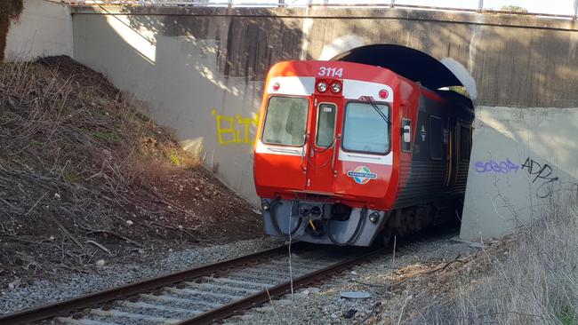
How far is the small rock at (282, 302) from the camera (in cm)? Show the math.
Edges: (272, 302), (291, 302)
True span ≈ 22.4 cm
Apparent span = 291 − 272 = 19 px
Focal length ≈ 660 px
Distance = focal length × true span / apparent span = 660 × 22.4 / 19 = 778.1 cm
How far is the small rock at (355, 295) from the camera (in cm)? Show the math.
Edges: (339, 295), (371, 294)
True span ≈ 38.4 cm
Apparent span = √((371 − 339)² + (295 − 294)²) = 32 px
Distance = focal length × true span / apparent span = 660 × 38.4 / 32 = 792.0 cm
